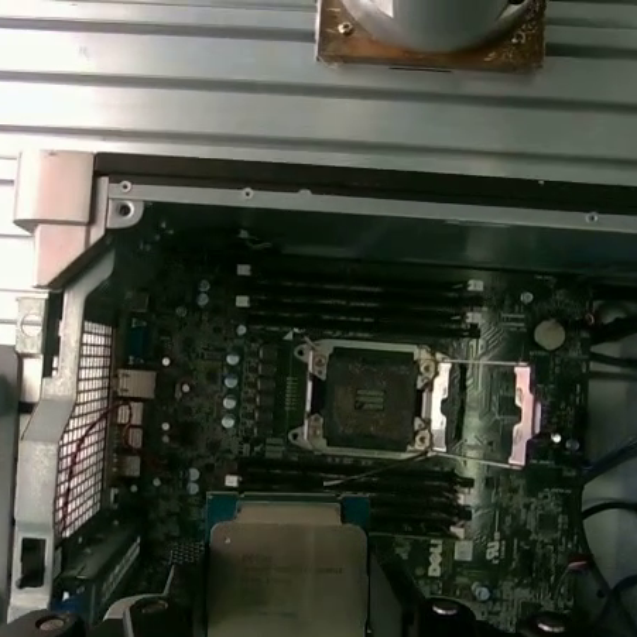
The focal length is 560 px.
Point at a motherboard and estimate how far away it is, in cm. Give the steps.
Location: (420, 389)
Opposite edges: (117, 412), (581, 458)
Apparent size = √((581 - 117)² + (458 - 412)²) = 466 px
Physical size ≈ 30.2 cm
Distance from the camera = focal length × physical size / apparent size = 560 × 30.2 / 466 = 36.3 cm
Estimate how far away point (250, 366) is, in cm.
37.1
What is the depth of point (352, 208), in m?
0.224
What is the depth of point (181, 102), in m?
0.402
